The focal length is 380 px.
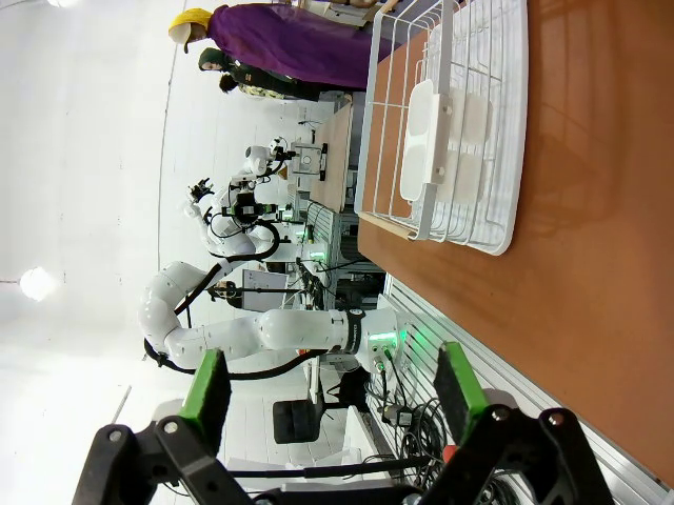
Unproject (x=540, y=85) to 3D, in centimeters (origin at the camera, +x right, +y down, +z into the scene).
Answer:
(27.4, -23.5, 42.6)

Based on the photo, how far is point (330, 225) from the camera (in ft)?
7.43

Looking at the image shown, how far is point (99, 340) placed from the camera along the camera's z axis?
385.0 cm

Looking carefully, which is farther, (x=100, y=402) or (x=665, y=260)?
(x=100, y=402)

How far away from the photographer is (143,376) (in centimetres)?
345.9

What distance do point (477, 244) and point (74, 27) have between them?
520.1cm

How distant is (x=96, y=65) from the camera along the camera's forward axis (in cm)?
345.1

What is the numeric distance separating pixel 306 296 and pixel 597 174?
2.32 m

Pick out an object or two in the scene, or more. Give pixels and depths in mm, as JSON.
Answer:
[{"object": "rack", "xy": [448, 117], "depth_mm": 417}]

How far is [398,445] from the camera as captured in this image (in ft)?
3.17

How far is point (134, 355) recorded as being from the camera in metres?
3.76

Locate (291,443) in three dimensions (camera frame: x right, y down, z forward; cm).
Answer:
(-37.6, 148.4, 282.2)

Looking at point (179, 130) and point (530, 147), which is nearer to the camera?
point (530, 147)

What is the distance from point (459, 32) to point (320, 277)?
1733 mm

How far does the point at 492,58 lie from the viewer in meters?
0.53

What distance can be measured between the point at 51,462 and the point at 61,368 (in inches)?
55.10

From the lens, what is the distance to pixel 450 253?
2.226 feet

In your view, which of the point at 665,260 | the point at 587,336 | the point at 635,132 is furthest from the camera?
the point at 587,336
